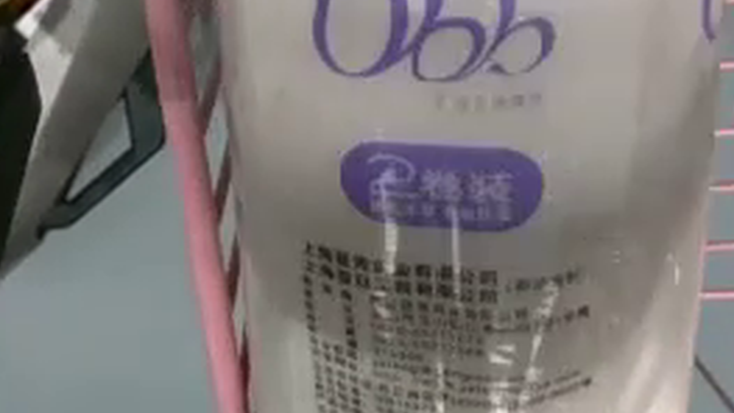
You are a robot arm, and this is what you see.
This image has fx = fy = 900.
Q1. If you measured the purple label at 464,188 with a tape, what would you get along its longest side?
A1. approximately 2.5cm

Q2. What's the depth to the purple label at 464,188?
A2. approximately 11.0cm

